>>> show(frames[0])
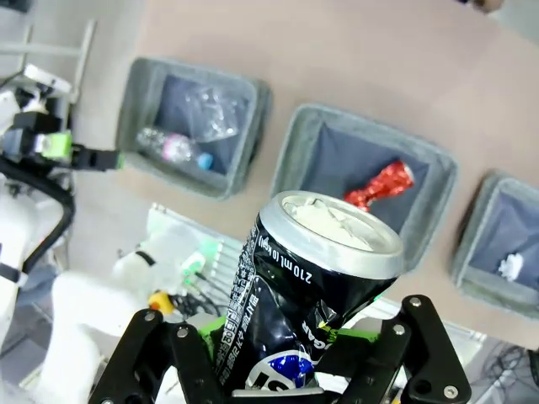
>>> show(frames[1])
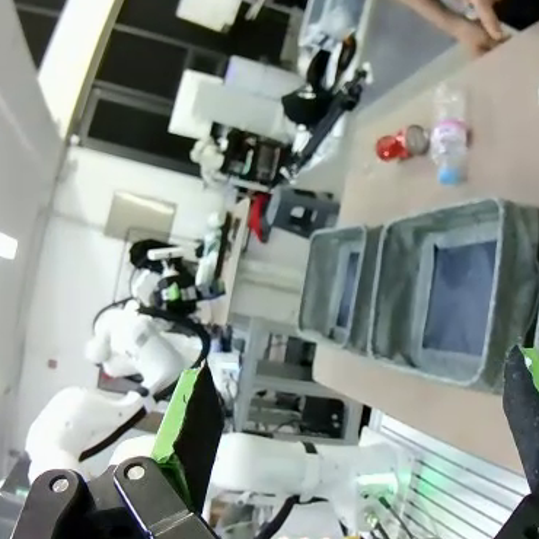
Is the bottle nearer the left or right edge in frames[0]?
left

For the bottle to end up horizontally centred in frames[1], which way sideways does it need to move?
left

